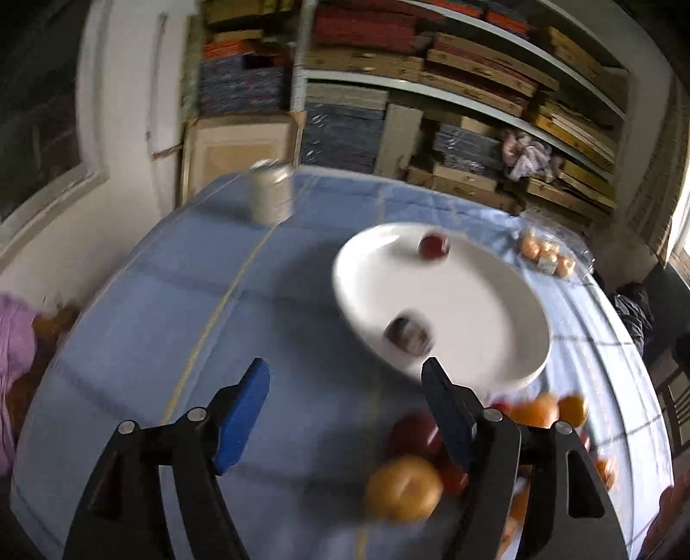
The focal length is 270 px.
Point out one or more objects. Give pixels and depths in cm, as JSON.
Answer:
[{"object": "dark purple fruit", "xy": [408, 336], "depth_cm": 21.2}, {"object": "red apple", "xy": [434, 246], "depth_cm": 33.1}, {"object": "drink can", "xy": [270, 196], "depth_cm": 34.3}, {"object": "white plate", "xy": [483, 319], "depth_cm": 27.8}]

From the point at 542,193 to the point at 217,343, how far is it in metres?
1.450

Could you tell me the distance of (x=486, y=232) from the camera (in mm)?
465

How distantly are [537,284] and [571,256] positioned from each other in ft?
0.509

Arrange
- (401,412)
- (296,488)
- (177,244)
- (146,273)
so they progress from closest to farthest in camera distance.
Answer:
(296,488), (401,412), (146,273), (177,244)

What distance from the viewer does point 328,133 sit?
3.723 ft

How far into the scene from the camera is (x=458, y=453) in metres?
0.068

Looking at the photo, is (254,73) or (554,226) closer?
(554,226)

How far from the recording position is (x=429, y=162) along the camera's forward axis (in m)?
1.215

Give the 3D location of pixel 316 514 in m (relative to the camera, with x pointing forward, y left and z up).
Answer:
(0.128, 0.020, -0.145)

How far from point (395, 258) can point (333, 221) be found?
0.133 metres

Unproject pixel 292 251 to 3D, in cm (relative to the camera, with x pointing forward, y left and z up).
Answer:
(33.3, 6.9, 5.4)

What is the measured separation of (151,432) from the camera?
2.40 inches

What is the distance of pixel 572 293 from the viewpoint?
1.194 ft

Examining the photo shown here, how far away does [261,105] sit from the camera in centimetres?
107.8

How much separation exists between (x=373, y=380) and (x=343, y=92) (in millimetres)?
1295

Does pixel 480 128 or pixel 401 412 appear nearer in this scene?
pixel 401 412

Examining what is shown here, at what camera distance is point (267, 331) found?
237mm
